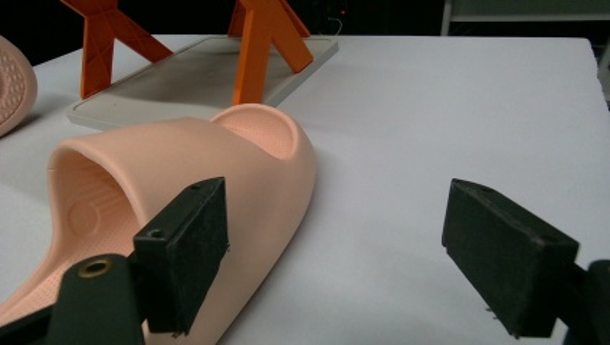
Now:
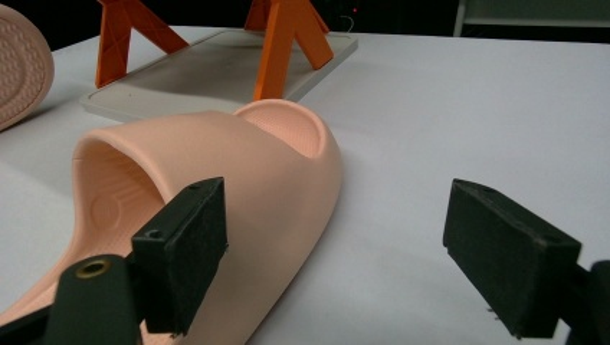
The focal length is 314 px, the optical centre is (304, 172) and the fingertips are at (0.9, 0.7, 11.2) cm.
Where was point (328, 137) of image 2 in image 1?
[302, 138]
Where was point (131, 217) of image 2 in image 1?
[110, 223]
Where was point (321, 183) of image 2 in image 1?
[293, 183]
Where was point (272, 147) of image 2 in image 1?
[244, 150]
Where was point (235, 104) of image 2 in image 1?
[217, 110]
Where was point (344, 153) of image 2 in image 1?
[320, 153]
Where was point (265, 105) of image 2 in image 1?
[241, 110]
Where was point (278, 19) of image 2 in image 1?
[253, 25]
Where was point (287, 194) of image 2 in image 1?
[257, 195]
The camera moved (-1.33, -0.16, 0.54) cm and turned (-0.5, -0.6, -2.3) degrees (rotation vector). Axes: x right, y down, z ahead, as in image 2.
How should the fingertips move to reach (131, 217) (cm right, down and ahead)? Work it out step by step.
In image 1: (110, 223)
Lens distortion: small
Corrected for the turn = (110, 223) rotated by (0.5, 0.6, 2.3) degrees = (113, 212)
Parallax in x = 113 - 131 = -18 px
Pixels from centre = 113 - 304 = -191 px
Depth = (focal length * move right - pixels from centre * move ahead) / parallax = (314 * (-1.33) - (-191) * 0.54) / (-18) = (-417.62 - (-103.14)) / (-18) = -314.48 / (-18) = 17.5 cm
Right of the camera = (x - centre x) * depth / focal length = (131 - 304) * 17.5 / 314 = -9.6 cm
Down from the camera = (y - centre y) * depth / focal length = (217 - 172) * 17.5 / 314 = 2.5 cm
Offset = (right, down, depth) - fingertips = (-9.6, 2.5, 17.5) - (0.9, 0.7, 11.2) = (-10.5, 1.8, 6.3) cm
Between the fingers? no
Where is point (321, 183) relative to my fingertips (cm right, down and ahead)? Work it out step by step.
In image 1: (293, 183)
Lens distortion: small
Corrected for the turn = (293, 183) rotated by (0.5, 0.6, 2.3) degrees = (296, 180)
Parallax in x = 296 - 321 = -25 px
Pixels from centre = 296 - 304 = -8 px
Depth = (focal length * move right - pixels from centre * move ahead) / parallax = (314 * (-1.33) - (-8) * 0.54) / (-25) = (-417.62 - (-4.32)) / (-25) = -413.3 / (-25) = 16.5 cm
Right of the camera = (x - centre x) * depth / focal length = (321 - 304) * 16.5 / 314 = 0.9 cm
Down from the camera = (y - centre y) * depth / focal length = (183 - 172) * 16.5 / 314 = 0.6 cm
Offset = (right, down, depth) - fingertips = (0.9, 0.6, 16.5) - (0.9, 0.7, 11.2) = (0.0, -0.1, 5.3) cm
Between the fingers? no
